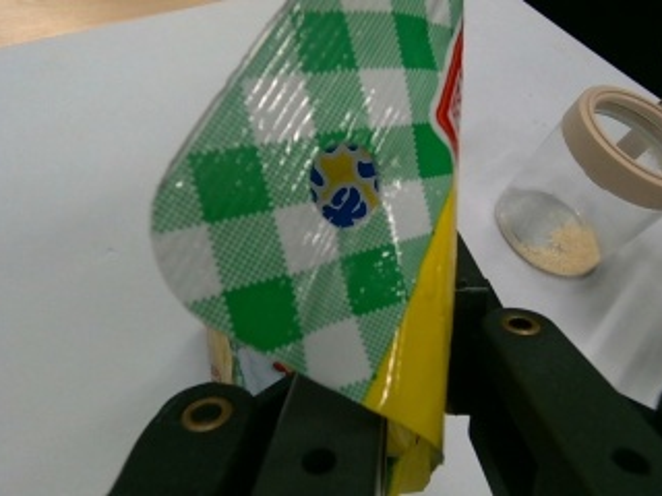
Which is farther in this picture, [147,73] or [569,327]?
[147,73]

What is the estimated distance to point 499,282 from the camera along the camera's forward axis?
0.272 m

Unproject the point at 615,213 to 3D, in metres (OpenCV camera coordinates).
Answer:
(0.154, -0.018, 0.231)

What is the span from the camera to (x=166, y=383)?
19.9cm

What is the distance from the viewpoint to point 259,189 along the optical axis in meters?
0.059

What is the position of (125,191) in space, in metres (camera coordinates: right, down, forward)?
(-0.110, -0.031, 0.248)

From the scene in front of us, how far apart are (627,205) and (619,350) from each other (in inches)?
3.82

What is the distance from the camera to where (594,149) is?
0.219 m

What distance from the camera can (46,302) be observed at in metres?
0.207

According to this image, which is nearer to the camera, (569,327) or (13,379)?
(13,379)

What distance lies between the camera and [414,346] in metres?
0.063

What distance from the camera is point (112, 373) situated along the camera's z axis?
0.197 meters

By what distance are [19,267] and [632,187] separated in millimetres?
294

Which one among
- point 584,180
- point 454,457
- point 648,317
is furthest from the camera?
point 648,317

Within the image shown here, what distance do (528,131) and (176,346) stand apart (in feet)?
1.035

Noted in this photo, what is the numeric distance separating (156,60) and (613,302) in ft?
1.134

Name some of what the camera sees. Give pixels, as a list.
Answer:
- pouch [338, 236]

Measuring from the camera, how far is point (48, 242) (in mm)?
223
